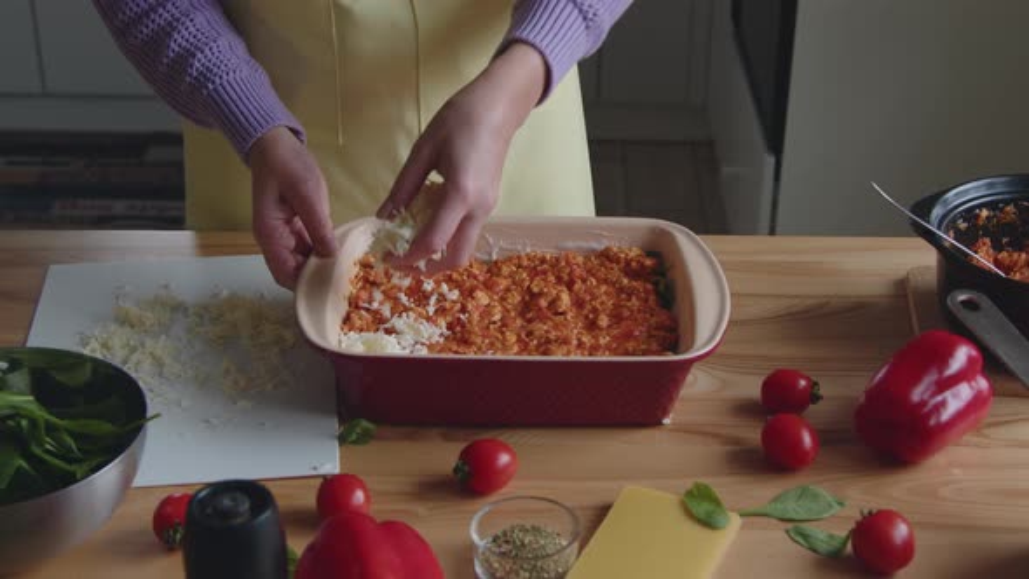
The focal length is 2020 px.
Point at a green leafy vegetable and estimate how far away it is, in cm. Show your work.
Location: (799, 504)
Edge pixels: (740, 511), (841, 501)
Size in the image = √((841 − 740)² + (511 − 501)²) = 101 px
Real size ≈ 7.1 cm
Depth = focal length × real size / size in the image = 2020 × 7.1 / 101 = 142.0 cm
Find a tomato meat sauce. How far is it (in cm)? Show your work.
Location: (525, 306)
Edge pixels: (351, 302), (668, 309)
Size in the image = √((668 − 351)² + (309 − 302)²) = 317 px
Real size ≈ 24.5 cm
Depth = focal length × real size / size in the image = 2020 × 24.5 / 317 = 156.1 cm
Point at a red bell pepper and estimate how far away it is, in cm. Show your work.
Location: (925, 398)
Edge pixels: (869, 445), (979, 351)
Size in the image = √((979 − 869)² + (445 − 351)²) = 145 px
Real size ≈ 10.6 cm
Depth = focal length × real size / size in the image = 2020 × 10.6 / 145 = 147.7 cm
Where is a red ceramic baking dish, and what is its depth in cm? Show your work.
Location: (524, 375)
Edge pixels: (314, 344), (726, 320)
Size in the image = √((726 − 314)² + (344 − 320)²) = 413 px
Real size ≈ 30.2 cm
Depth = focal length × real size / size in the image = 2020 × 30.2 / 413 = 147.7 cm
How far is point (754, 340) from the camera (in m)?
1.607
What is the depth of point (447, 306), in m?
1.550
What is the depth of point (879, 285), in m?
1.692
